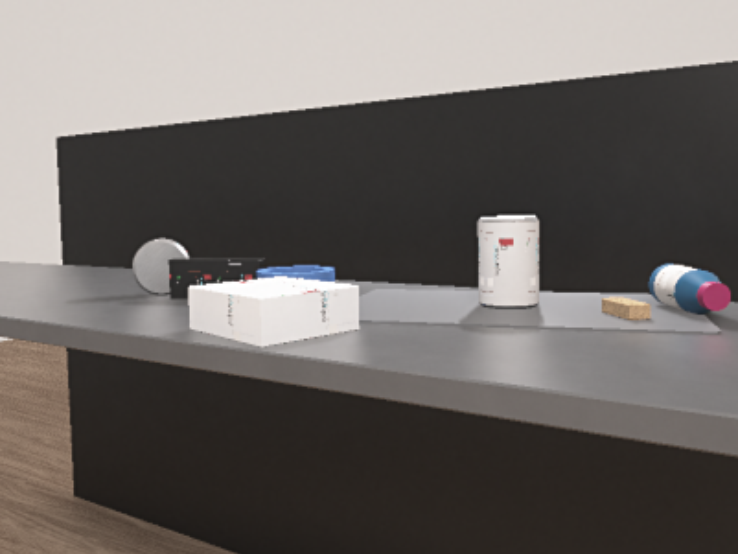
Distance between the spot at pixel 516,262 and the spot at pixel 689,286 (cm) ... 18.8 centimeters
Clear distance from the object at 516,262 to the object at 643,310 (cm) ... 7.7 centimeters
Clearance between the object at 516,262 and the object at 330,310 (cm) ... 19.0 centimeters
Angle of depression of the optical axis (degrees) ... 6°
